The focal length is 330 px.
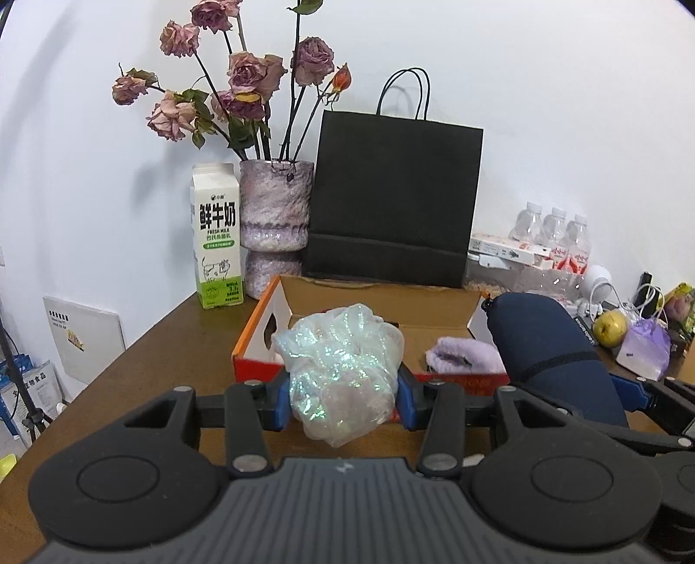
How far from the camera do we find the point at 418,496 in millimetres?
49

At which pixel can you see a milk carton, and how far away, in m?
[217, 236], 0.468 m

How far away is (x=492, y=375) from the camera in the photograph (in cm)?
27.2

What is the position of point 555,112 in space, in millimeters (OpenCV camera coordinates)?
(417, -353, 472)

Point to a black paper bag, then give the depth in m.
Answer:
(392,199), 0.472 m

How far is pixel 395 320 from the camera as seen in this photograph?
1.628 ft

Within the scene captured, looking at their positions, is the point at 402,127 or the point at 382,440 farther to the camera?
the point at 402,127

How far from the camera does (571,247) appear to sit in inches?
20.86

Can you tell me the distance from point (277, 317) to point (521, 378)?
0.32 m

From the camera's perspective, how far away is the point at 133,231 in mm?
644

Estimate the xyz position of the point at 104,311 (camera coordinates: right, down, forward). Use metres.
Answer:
(-0.688, 0.062, 0.733)

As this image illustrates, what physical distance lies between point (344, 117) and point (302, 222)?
0.18 metres

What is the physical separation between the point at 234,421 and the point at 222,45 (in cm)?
70.5

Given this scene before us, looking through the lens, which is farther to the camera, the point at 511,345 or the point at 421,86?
the point at 421,86

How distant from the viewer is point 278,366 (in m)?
0.26

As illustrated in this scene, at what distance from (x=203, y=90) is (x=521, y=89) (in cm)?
62.6

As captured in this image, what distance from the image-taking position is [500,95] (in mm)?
480

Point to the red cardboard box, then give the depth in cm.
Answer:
[260, 322], 35.0 cm

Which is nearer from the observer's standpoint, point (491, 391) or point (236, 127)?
point (491, 391)

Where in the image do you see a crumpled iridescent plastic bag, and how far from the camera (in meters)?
[343,368], 0.120 meters

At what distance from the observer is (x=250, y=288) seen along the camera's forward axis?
0.54 m
